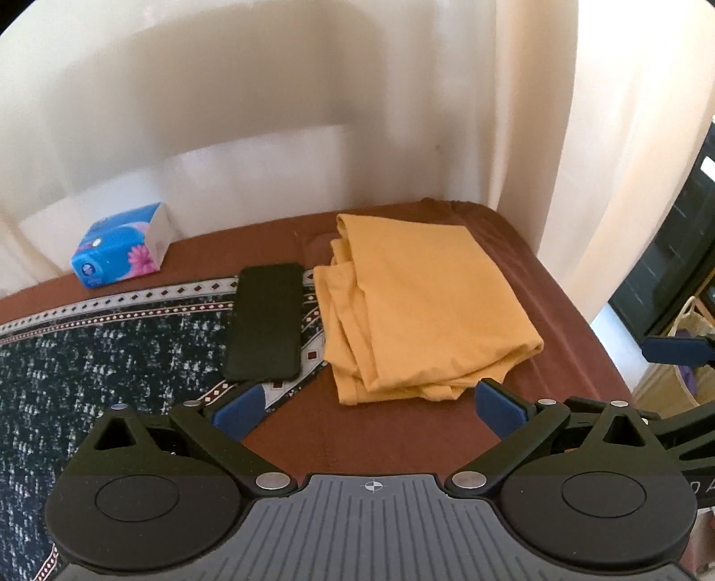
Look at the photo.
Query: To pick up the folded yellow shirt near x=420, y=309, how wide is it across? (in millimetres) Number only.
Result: 188
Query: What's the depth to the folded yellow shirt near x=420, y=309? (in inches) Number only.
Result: 11.6
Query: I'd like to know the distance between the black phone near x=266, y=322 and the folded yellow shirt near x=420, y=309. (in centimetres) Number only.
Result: 14.4
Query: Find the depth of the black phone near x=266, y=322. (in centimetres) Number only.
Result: 30.8
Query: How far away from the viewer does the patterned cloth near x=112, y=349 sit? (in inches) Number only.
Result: 10.9
